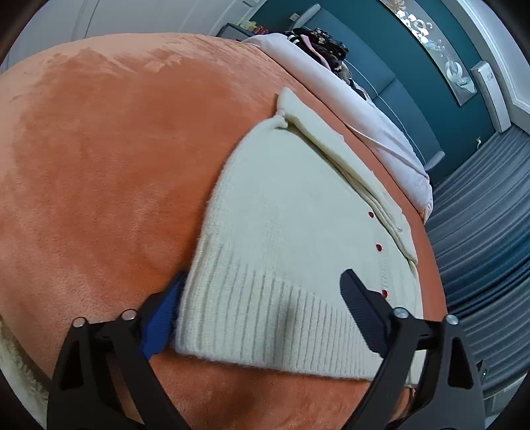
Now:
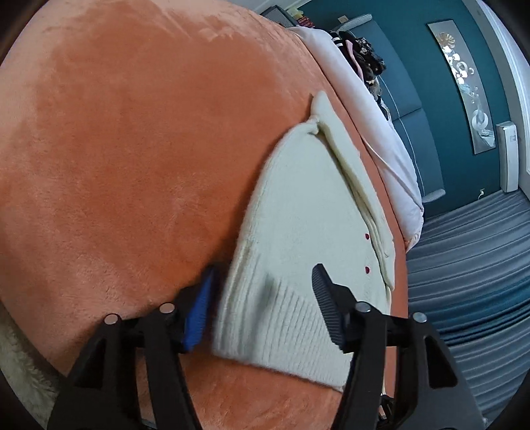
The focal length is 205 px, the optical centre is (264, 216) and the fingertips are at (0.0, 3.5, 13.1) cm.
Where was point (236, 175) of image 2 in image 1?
[196, 179]
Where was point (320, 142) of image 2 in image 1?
[293, 134]
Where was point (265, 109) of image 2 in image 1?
[222, 116]
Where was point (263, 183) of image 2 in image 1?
[222, 180]
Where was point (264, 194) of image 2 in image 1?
[222, 188]
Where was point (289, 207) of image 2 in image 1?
[258, 196]
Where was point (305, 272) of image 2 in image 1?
[295, 260]
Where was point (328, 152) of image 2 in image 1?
[305, 142]
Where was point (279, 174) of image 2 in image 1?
[241, 169]
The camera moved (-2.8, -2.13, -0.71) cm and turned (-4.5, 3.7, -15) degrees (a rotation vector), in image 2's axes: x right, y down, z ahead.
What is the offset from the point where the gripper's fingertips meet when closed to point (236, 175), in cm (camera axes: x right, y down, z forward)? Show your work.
Match in image 1: (196, 179)
Lens distortion: small
With the camera's turn undone = (196, 179) rotated by (4.5, -3.7, 15) degrees = (194, 142)
Shift in x = 194 - 236 = -42 px
Pixels from centre = 194 - 264 = -70 px
Depth = (focal length × move right - pixels from centre × move ahead) / shift = (205 × (-2.8) - (-70) × (-0.71)) / (-42) = (-574 - 49.7) / (-42) = -623.7 / (-42) = 14.9 cm
Right of the camera = (x - centre x) × depth / focal length = (236 - 264) × 14.9 / 205 = -2.0 cm
Down from the camera = (y - centre y) × depth / focal length = (175 - 216) × 14.9 / 205 = -3.0 cm
From the fingertips = (right, down, depth) - fingertips = (-2.0, -3.0, 14.9) - (0.0, 3.5, 13.1) = (-2.0, -6.5, 1.8) cm
Between the fingers? no
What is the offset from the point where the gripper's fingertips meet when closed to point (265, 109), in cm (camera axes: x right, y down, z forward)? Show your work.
Match in image 1: (222, 116)
Lens distortion: large, but it mostly cancels out here
With the camera's turn undone = (222, 116) rotated by (4.5, -3.7, 15) degrees = (237, 84)
Shift in x = 237 - 265 = -28 px
Pixels from centre = 237 - 264 = -27 px
Depth = (focal length × move right - pixels from centre × move ahead) / shift = (205 × (-2.8) - (-27) × (-0.71)) / (-28) = (-574 - 19.17) / (-28) = -593.17 / (-28) = 21.2 cm
Right of the camera ≈ 0.1 cm
Down from the camera ≈ -12.3 cm
From the fingertips = (right, down, depth) - fingertips = (0.1, -12.3, 21.2) - (0.0, 3.5, 13.1) = (0.1, -15.8, 8.1) cm
Between the fingers? no
